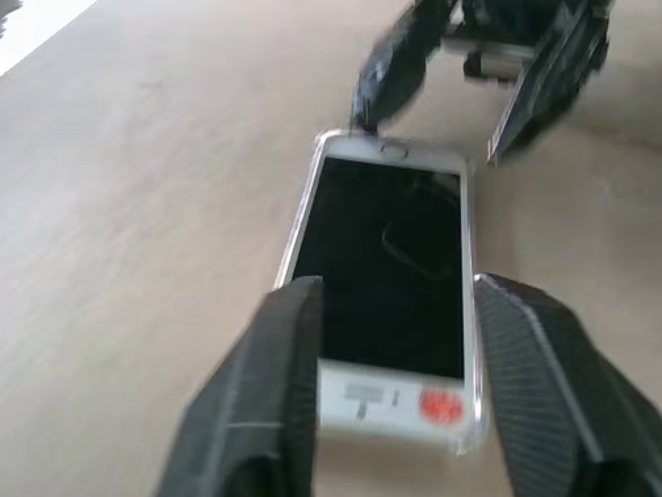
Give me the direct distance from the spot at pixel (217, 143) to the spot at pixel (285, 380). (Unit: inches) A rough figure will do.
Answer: From the spot at pixel (217, 143) to the spot at pixel (285, 380) it is 7 inches.
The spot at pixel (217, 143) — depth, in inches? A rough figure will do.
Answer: From the lens, the spot at pixel (217, 143) is about 9 inches away.
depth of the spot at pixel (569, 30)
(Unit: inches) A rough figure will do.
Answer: In camera coordinates, the spot at pixel (569, 30) has a depth of 7 inches.
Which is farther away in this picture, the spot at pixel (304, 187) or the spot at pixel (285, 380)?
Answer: Given the spot at pixel (304, 187) and the spot at pixel (285, 380), the farther one from the lens is the spot at pixel (304, 187).
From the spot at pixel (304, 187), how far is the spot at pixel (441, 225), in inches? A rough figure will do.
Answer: From the spot at pixel (304, 187) to the spot at pixel (441, 225) it is 2 inches.
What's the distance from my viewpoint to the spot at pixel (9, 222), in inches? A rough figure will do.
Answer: The distance from the camera to the spot at pixel (9, 222) is 7 inches.
